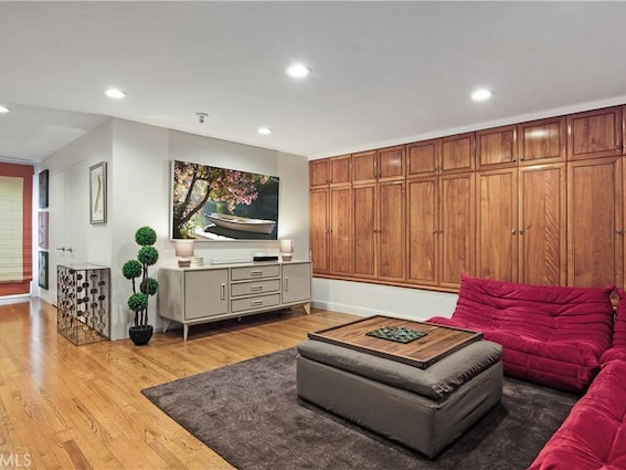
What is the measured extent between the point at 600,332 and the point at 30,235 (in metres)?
8.03

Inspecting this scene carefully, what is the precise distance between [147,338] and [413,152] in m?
3.95

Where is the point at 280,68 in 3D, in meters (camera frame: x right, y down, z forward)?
(-0.25, -1.28, 2.86)

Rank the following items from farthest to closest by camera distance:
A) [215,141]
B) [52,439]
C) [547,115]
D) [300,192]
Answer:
[300,192] → [215,141] → [547,115] → [52,439]

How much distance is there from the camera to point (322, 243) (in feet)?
19.8

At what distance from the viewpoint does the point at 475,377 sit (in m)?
2.29

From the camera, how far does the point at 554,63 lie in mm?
2883

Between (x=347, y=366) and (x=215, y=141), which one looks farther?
(x=215, y=141)

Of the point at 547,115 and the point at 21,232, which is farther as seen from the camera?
the point at 21,232

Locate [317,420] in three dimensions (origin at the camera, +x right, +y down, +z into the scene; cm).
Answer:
(2, 117, 236)

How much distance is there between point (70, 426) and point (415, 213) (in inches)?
167

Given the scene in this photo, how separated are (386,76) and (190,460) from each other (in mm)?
2984

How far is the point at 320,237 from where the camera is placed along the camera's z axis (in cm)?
607

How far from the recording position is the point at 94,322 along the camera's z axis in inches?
165

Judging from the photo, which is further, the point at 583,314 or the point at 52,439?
the point at 583,314

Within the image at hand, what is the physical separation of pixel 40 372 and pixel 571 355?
422cm

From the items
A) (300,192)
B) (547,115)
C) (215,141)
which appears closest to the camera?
(547,115)

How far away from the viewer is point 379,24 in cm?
230

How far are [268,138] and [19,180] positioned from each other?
4.67 m

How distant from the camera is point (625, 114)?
3624 millimetres

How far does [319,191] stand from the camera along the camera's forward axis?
6090mm

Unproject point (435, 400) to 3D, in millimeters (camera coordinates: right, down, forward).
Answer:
(637, 864, 1981)

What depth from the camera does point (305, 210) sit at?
618 centimetres
